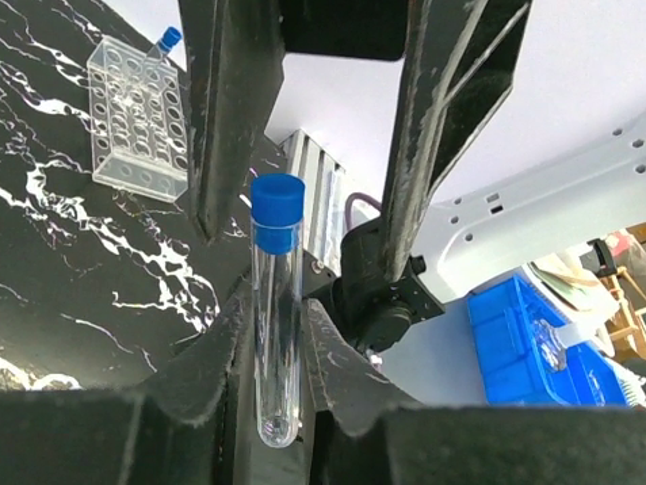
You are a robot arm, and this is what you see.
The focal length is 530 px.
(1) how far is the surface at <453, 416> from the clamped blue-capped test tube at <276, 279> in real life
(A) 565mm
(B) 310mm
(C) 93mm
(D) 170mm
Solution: C
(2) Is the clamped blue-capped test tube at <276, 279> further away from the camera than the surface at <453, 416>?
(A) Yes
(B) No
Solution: A
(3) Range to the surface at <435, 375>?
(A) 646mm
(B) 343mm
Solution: A
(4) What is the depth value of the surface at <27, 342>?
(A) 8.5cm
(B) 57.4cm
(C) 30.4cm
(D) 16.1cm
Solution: C
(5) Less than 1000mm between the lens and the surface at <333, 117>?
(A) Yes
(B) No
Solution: A
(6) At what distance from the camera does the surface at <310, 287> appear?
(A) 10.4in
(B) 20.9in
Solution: B
